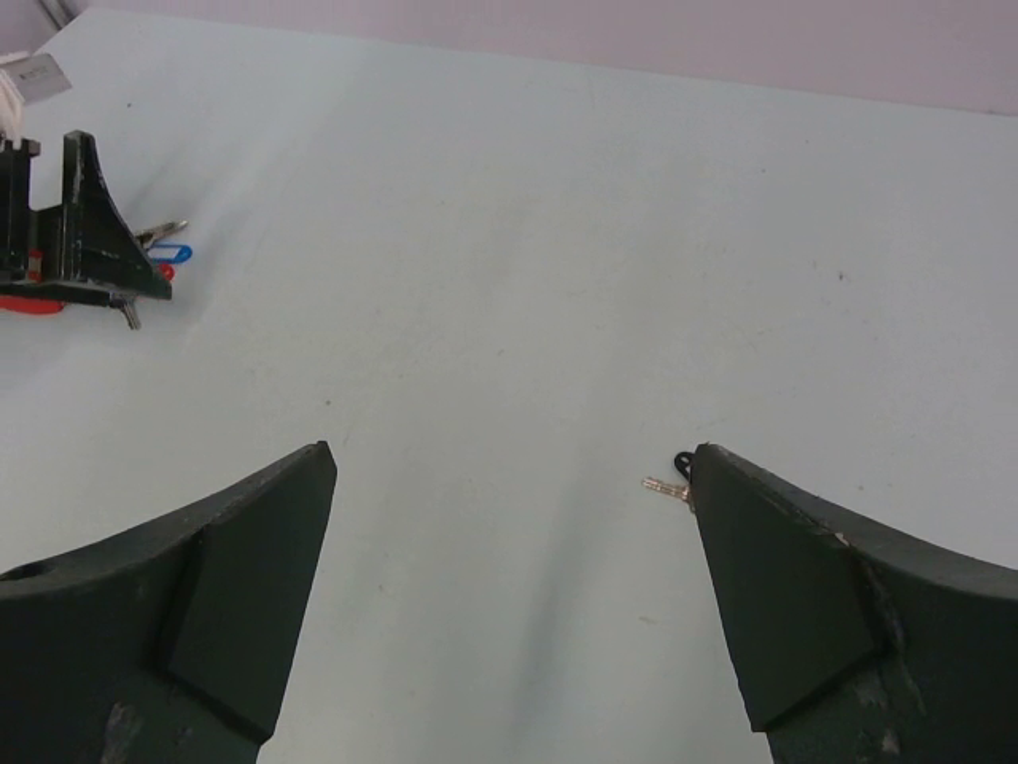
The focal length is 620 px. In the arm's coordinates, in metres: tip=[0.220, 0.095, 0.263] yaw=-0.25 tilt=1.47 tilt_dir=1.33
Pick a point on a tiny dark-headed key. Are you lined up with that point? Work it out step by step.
Tiny dark-headed key: at (668, 484)
Going straight down, the gripper lands at: (550, 653)
Offset right in the image ≈ 0.081 m
Offset up in the image ≈ 0.102 m
Image right, in the arm's axes = (cos(yaw), sin(yaw)) = (cos(-0.25), sin(-0.25)) = (0.969, -0.247)
Image up, in the arm's axes = (-sin(yaw), cos(yaw)) = (0.247, 0.969)
Move = offset right × image right + offset up × image up = 0.081 × (0.969, -0.247) + 0.102 × (0.247, 0.969) = (0.104, 0.079) m
New position = tip + move = (0.220, 0.095) + (0.104, 0.079) = (0.324, 0.174) m
Length of the move = √(0.104² + 0.079²) = 0.131 m
Lined up (within 0.02 m)? 0.131 ≥ 0.02, so no
